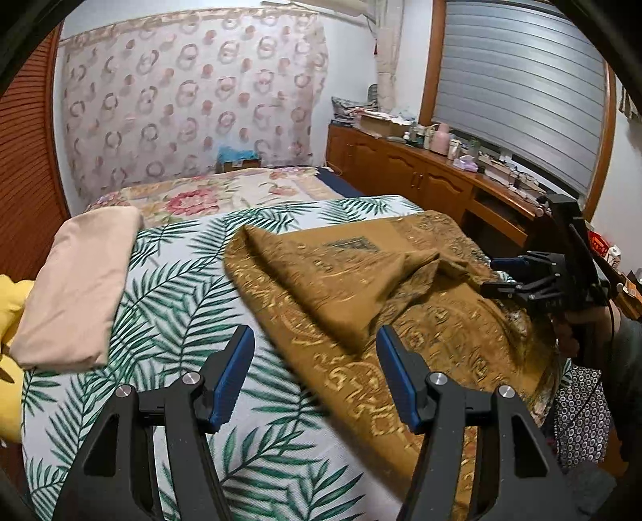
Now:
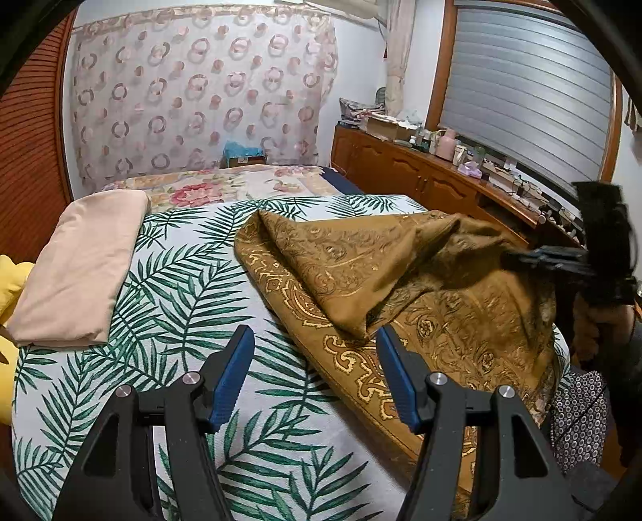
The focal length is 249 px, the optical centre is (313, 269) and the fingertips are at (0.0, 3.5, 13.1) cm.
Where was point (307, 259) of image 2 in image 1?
[297, 270]
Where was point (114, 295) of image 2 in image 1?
[111, 317]
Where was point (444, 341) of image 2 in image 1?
[437, 350]
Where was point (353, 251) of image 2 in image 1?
[340, 266]
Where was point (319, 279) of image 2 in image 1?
[312, 287]
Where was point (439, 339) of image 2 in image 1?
[432, 349]
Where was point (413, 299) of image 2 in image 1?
[400, 312]
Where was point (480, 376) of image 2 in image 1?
[474, 384]
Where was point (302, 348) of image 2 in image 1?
[294, 364]
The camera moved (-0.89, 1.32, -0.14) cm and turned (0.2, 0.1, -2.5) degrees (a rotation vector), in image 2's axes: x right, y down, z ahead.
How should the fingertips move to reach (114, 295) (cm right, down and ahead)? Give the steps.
Same point in image 1: (111, 317)
Lens distortion: too large to triangulate
Estimated depth ≈ 17.4 cm
Right of the camera ≈ -18.3 cm
Down from the camera ≈ 2.4 cm
Offset = (right, down, depth) − fingertips = (-18.3, 2.4, 17.4) − (0.0, 3.5, 13.1) = (-18.3, -1.1, 4.3) cm
Between the fingers? no
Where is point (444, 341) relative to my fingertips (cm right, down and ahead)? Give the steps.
Same point in image 1: (437, 350)
Lens distortion: too large to triangulate
Estimated depth ≈ 18.6 cm
Right of the camera ≈ 11.3 cm
Down from the camera ≈ 6.2 cm
Offset = (right, down, depth) − fingertips = (11.3, 6.2, 18.6) − (0.0, 3.5, 13.1) = (11.3, 2.7, 5.5) cm
Between the fingers? no
